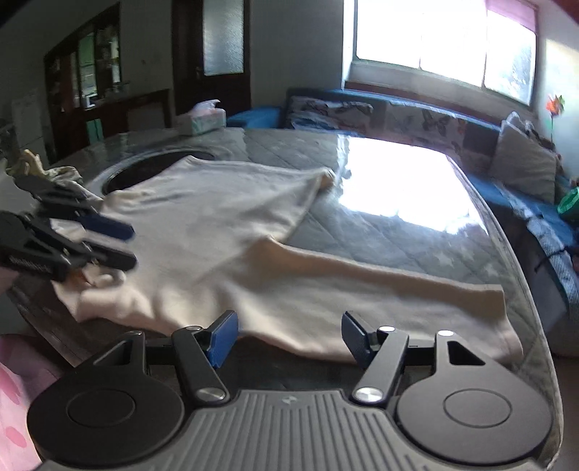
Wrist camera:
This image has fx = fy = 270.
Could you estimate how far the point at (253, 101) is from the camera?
2063 millimeters

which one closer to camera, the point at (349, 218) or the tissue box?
the point at (349, 218)

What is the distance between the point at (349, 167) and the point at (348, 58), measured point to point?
2136 millimeters

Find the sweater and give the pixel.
(217, 246)

